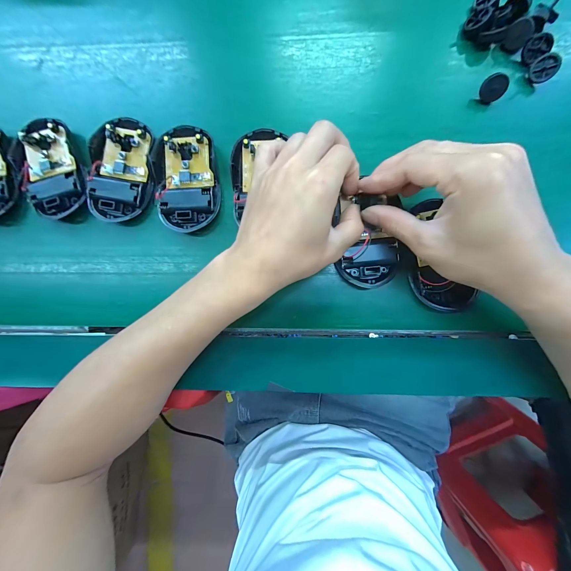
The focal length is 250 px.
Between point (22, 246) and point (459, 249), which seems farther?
point (22, 246)

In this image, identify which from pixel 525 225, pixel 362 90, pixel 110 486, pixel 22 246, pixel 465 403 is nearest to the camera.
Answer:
pixel 525 225

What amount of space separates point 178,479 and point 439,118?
145.6 cm

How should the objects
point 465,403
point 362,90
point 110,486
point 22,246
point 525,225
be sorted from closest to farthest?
point 525,225
point 362,90
point 22,246
point 110,486
point 465,403

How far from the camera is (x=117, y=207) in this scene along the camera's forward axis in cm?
23.0

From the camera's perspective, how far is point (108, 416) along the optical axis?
184mm

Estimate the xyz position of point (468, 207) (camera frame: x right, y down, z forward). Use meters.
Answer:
(0.105, -0.045, 0.143)

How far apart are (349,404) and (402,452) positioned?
9.6 cm

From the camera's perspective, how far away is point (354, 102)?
23.4 centimetres

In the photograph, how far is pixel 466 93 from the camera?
0.233 metres

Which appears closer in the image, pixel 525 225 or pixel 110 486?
pixel 525 225

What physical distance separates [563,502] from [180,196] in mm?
829

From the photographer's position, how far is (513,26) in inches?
8.34

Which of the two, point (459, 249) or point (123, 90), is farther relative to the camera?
point (123, 90)

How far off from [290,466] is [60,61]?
1.748 ft

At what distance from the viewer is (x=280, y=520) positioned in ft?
0.911

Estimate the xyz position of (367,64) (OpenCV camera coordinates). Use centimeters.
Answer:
(7.7, -20.8, 23.5)

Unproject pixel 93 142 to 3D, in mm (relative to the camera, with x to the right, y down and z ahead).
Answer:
(-179, -134, 233)

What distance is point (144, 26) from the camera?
247 millimetres

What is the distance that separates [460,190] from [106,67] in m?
0.338

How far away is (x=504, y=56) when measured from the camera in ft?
0.744

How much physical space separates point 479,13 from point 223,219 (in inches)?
11.27

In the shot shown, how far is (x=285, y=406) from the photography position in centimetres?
39.8
